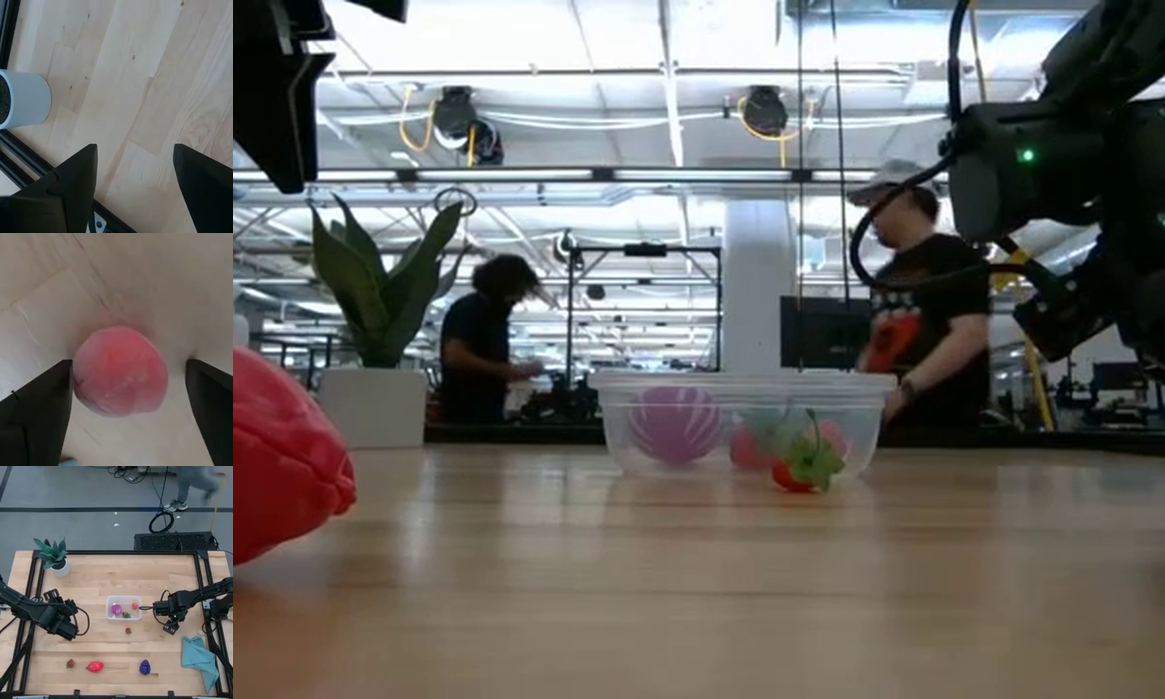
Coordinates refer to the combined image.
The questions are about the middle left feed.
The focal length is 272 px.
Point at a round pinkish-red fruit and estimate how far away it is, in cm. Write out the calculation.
Pixel: (120, 371)
Endpoints: (73, 371), (167, 371)
Size in the image = 167 - 73 = 94 px
Physical size: about 3.4 cm
Depth = focal length * physical size / size in the image = 272 * 3.4 / 94 = 9.8 cm
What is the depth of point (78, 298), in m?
0.095
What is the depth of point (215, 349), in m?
0.102
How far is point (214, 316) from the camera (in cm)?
9.5
